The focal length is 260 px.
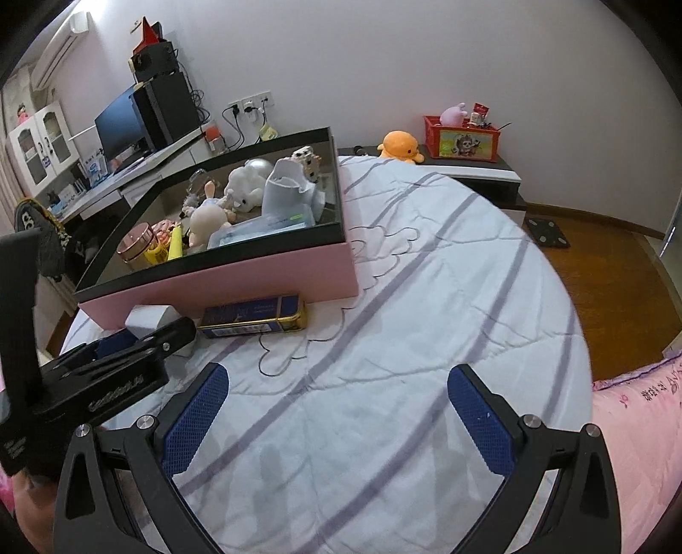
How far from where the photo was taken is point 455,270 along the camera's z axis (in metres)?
0.176

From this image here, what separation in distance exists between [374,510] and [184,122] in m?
1.501

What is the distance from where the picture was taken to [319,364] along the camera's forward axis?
151mm

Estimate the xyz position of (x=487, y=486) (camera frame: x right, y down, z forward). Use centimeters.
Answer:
(7.3, 9.4, 8.4)

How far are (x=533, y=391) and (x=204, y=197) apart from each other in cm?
40.0

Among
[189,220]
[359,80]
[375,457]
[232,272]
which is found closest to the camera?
[375,457]

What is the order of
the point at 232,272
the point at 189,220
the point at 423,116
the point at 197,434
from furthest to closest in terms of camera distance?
the point at 423,116
the point at 189,220
the point at 232,272
the point at 197,434

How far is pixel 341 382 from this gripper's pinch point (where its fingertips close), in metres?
0.018

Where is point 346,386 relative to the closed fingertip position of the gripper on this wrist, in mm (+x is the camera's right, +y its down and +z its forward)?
(4, 15, 9)

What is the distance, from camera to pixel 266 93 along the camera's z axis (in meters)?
1.009

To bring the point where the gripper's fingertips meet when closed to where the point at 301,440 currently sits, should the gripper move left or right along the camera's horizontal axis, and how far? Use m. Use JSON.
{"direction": "left", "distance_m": 0.020}

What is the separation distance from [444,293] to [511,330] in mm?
52

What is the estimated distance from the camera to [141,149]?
3.632 ft

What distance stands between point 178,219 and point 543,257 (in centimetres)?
43.5

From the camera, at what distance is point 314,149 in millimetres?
309

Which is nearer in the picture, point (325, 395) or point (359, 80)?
point (325, 395)

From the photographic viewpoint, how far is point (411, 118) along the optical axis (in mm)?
1052

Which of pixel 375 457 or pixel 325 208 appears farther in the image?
pixel 325 208

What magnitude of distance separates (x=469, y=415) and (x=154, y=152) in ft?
4.809

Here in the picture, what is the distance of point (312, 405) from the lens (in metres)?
0.134

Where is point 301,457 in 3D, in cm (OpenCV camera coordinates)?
(-1.8, 8.5, 11.5)

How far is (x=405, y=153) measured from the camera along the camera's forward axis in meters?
0.939

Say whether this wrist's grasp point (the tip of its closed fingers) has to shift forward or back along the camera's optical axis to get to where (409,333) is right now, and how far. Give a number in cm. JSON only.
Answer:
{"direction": "forward", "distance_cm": 2.3}

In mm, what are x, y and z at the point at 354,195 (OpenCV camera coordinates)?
(20, -102, 265)

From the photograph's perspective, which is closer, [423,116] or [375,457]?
[375,457]

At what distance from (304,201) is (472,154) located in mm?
1114

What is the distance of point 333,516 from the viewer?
0.091m
